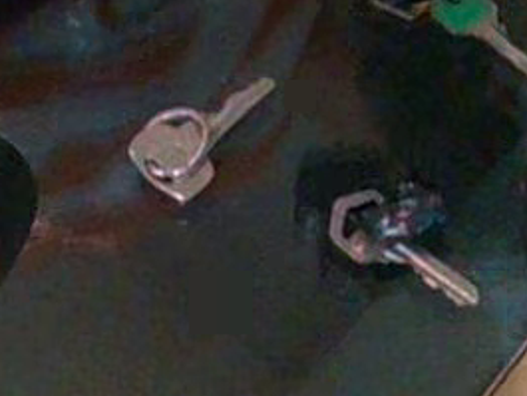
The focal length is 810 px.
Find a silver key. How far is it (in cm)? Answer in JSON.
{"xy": [183, 146], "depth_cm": 25.0}
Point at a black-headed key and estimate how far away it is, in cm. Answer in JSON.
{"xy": [398, 225], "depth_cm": 22.6}
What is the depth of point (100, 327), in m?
0.230
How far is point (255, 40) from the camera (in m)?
0.275
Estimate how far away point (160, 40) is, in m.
0.279
